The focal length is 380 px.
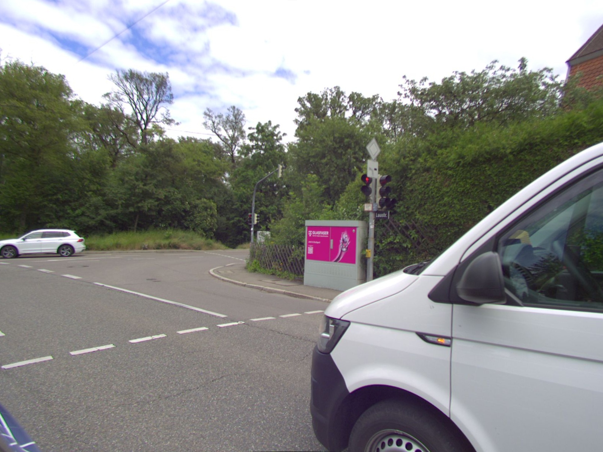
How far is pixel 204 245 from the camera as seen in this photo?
3078cm

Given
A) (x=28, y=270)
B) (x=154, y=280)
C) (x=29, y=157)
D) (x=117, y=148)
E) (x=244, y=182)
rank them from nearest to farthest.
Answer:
(x=154, y=280) → (x=28, y=270) → (x=29, y=157) → (x=244, y=182) → (x=117, y=148)

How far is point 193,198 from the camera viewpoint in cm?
3454

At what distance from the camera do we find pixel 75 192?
98.7 ft

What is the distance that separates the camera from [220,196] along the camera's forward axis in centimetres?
3719

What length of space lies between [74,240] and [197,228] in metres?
11.8

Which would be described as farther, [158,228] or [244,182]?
[244,182]

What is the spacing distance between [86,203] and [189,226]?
837 centimetres

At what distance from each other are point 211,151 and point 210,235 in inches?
411

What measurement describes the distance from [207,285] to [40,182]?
81.0 feet

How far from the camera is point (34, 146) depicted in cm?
2868

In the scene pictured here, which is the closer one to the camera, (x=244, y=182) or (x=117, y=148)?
(x=244, y=182)

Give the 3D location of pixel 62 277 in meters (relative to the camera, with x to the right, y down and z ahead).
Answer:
(-8.22, 1.72, 12.57)

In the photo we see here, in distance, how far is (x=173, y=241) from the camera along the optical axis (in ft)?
100

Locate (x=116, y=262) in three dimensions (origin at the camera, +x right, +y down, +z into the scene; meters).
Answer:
(-9.98, 1.88, 19.76)

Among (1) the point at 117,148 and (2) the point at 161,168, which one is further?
(1) the point at 117,148

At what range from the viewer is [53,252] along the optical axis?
22112 mm

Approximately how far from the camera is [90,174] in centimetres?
3156

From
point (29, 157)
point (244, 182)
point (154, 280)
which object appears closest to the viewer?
point (154, 280)

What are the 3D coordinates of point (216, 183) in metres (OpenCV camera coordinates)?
(-9.34, -4.35, 39.65)

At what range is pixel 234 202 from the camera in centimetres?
3891

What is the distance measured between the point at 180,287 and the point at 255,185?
28.1m

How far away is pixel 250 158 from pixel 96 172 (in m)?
15.0
